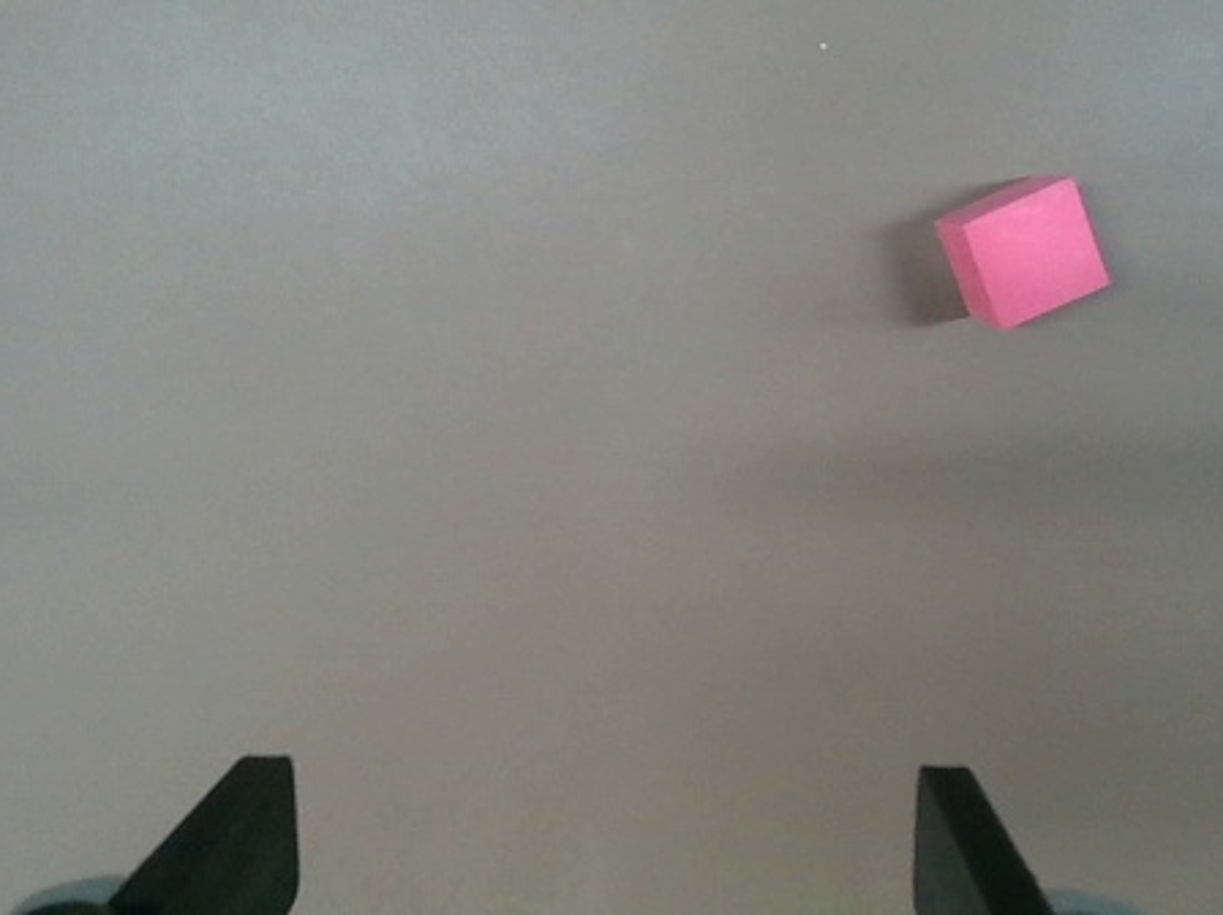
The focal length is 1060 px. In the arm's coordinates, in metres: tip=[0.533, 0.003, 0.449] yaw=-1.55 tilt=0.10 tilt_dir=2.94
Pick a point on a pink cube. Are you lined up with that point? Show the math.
Pink cube: pixel (1025, 257)
Spot straight below the gripper: (673, 385)
Gap right in the picture ~ 0.182 m
Gap up in the picture ~ 0.072 m
Picture right, in the arm's axes = (cos(yaw), sin(yaw)) = (cos(-1.55), sin(-1.55)) = (0.021, -1.000)
Picture up, in the arm's axes = (-sin(yaw), cos(yaw)) = (1.000, 0.021)
Move = gap right * picture right + gap up * picture up = 0.182 * (0.021, -1.000) + 0.072 * (1.000, 0.021) = (0.076, -0.180) m
Goal = tip + move = (0.533, 0.003) + (0.076, -0.180) = (0.609, -0.177) m
Length of the move = sqrt(0.076**2 + (-0.180)**2) = 0.195 m
Lined up (within 0.02 m)? 0.195 >= 0.02, so no
